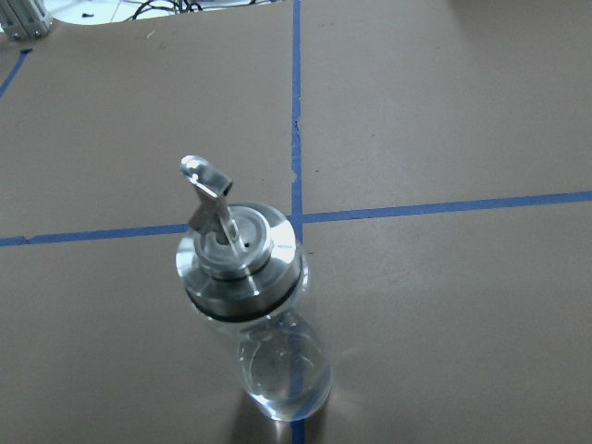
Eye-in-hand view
does the spot at (104, 43) exceed 0.3 m in distance from the camera
(Y/N) Answer: Y
When you look at this picture and think about how far things are from the camera, which would you say is nearer, the spot at (182, 110) or the spot at (136, 53)? Answer: The spot at (182, 110)
What is the depth value of the spot at (326, 37) (meters)? Answer: 0.567 m
Is the spot at (494, 32) further away from the camera than the spot at (300, 269)? (Y/N) Answer: Y
I want to know how far the spot at (497, 14) is from the camera. Give it in meters. Answer: 0.555 m
Measure how far the spot at (136, 53) and the spot at (182, 110) are from each other. Give it in meters. Answer: 0.160 m
